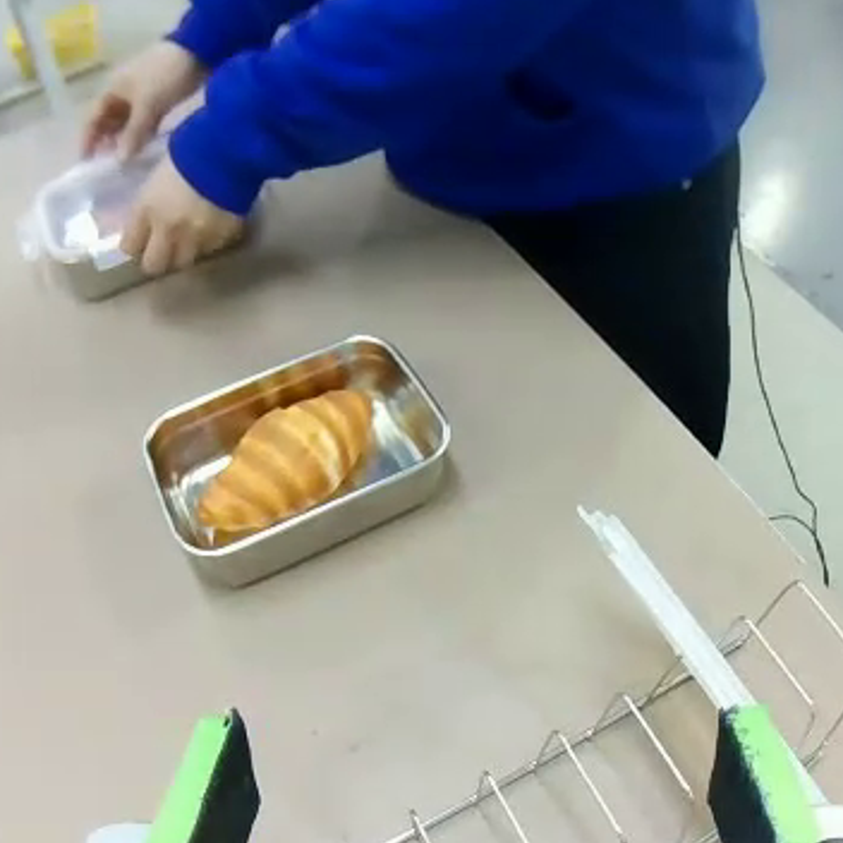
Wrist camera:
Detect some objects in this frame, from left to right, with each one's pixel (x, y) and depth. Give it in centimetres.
yellow plastic bin: [73, 34]; 295.6 cm
stainless steel tray: [89, 279]; 71.0 cm
stainless steel tray: [183, 449]; 58.0 cm
croissant: [293, 458]; 55.8 cm

